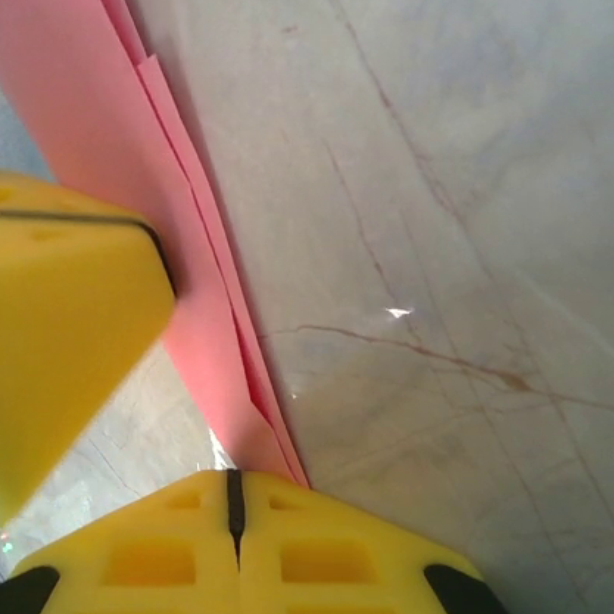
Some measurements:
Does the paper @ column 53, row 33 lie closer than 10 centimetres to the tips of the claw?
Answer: Yes.
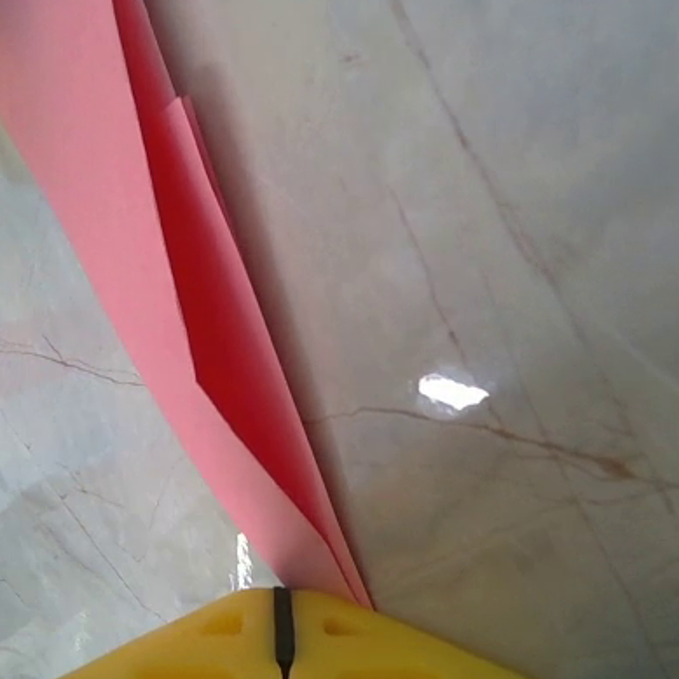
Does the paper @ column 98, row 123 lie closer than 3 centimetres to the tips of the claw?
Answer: No.
